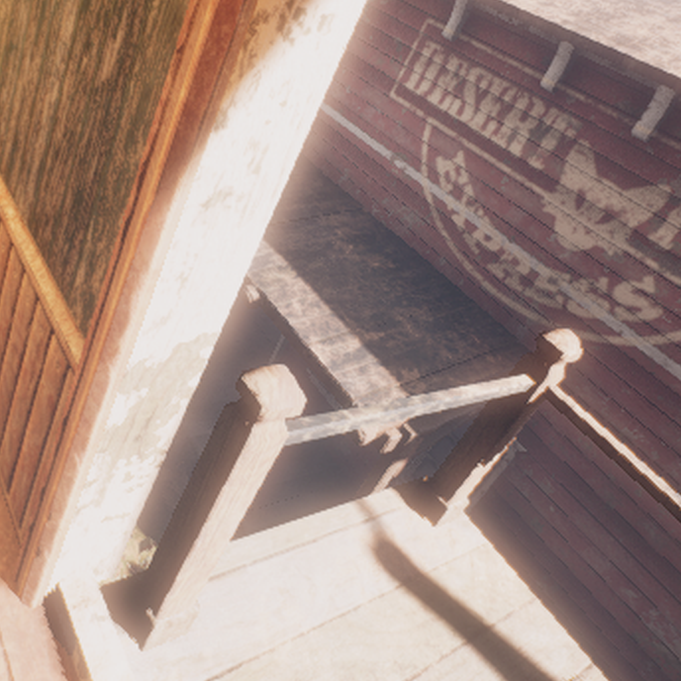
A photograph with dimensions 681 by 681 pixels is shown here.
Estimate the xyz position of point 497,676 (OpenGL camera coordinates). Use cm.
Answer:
(62, -135, -284)

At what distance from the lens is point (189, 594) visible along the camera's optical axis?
2.15m

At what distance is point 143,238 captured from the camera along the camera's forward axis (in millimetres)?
1295

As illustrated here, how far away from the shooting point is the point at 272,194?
4.66 ft

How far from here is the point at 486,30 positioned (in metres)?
7.13

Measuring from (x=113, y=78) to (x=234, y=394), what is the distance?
26.8 ft

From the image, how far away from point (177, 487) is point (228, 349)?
2.55 metres

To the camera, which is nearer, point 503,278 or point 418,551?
point 418,551

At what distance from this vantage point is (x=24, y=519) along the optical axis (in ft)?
6.75

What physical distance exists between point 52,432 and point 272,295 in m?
4.88

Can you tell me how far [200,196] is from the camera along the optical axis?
130cm

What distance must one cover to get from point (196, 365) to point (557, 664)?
2.31 m

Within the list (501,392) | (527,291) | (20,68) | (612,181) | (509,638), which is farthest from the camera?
(527,291)

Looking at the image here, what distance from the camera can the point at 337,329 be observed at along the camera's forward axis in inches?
258

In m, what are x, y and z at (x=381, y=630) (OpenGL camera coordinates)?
(0.14, -1.16, -2.73)

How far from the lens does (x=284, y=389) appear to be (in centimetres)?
169

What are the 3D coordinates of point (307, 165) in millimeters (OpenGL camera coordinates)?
(-504, 2596, -9118)

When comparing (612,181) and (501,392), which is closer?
(501,392)

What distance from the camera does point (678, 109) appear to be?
596 centimetres

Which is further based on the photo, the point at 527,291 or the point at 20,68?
the point at 527,291

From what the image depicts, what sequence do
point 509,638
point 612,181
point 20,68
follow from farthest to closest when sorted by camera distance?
point 612,181 → point 509,638 → point 20,68

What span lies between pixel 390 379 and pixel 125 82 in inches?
195

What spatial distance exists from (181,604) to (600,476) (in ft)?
18.3
